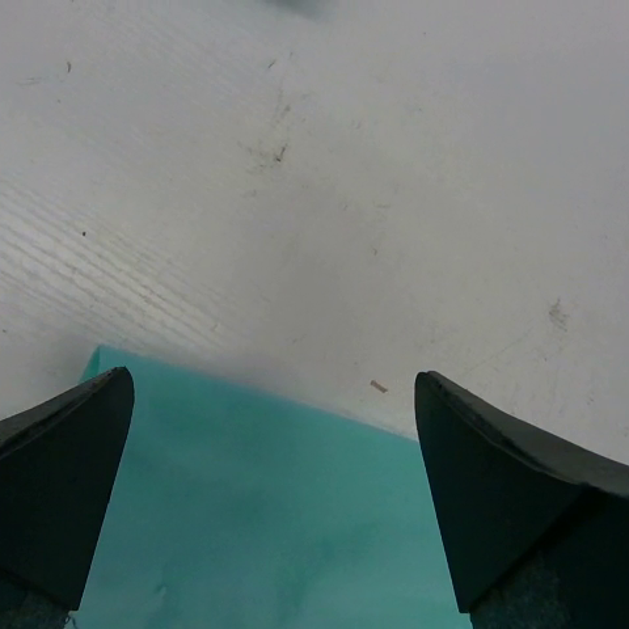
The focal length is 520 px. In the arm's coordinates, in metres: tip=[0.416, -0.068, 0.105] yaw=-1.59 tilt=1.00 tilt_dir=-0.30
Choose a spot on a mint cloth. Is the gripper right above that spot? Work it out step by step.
Mint cloth: at (266, 511)
Spot straight below the gripper: (206, 368)
Offset right in the picture ≈ 0.028 m
Offset up in the picture ≈ -0.065 m
Picture right, in the arm's axes = (cos(yaw), sin(yaw)) = (cos(-1.59), sin(-1.59)) = (-0.019, -1.000)
Picture up, in the arm's axes = (-sin(yaw), cos(yaw)) = (1.000, -0.019)
Move = offset right · picture right + offset up · picture up = 0.028 · (-0.019, -1.000) + (-0.065) · (1.000, -0.019) = (-0.066, -0.027) m
Goal = tip + move = (0.416, -0.068) + (-0.066, -0.027) = (0.350, -0.095) m
Length of the move = √((-0.066)² + (-0.027)²) = 0.071 m
Lined up (within 0.02 m)? 0.071 ≥ 0.02, so no
